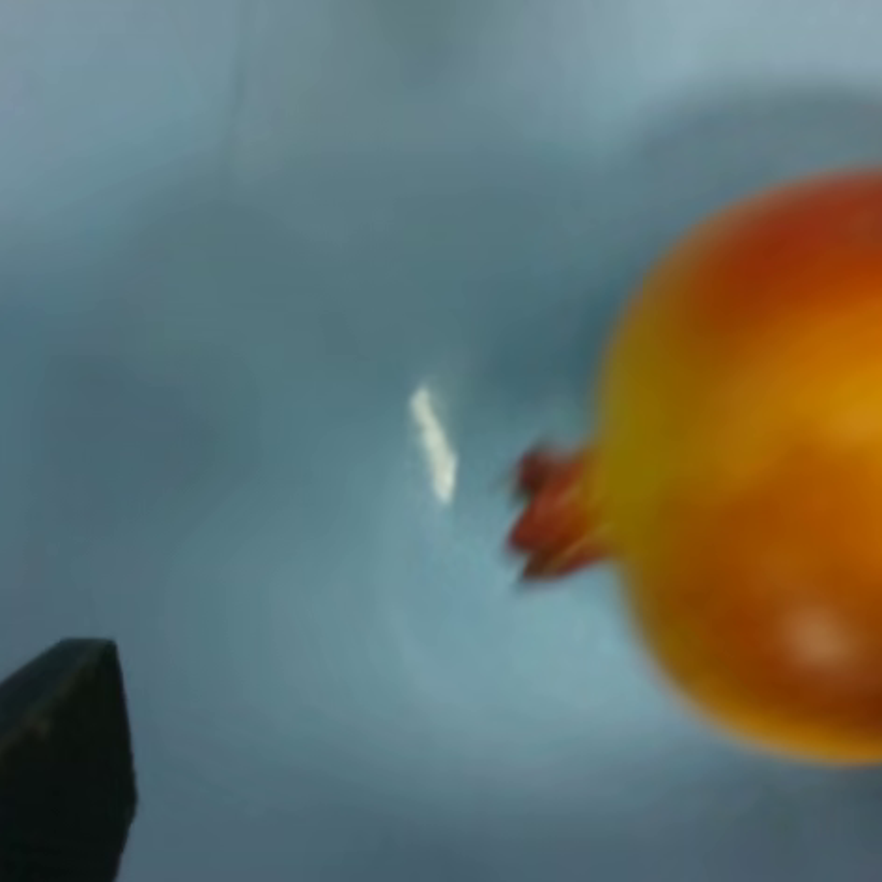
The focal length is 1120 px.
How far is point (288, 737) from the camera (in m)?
0.184
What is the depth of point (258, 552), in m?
0.187
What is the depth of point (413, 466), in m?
0.200
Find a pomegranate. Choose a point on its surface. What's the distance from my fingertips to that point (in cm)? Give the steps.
Where the fingertips would meet: at (562, 729), depth ≈ 12.0 cm
Pomegranate: at (860, 471), depth ≈ 13.0 cm
Forward = object depth − fingertip depth = 13.0 − 12.0 = 1.0 cm
Right of the fingertips ≈ 3.5 cm
Down from the fingertips ≈ -2.7 cm
Straight-line distance = √(forward² + right² + down²) = √(1.0² + 3.5² + (-2.7)²) = 4.5 cm
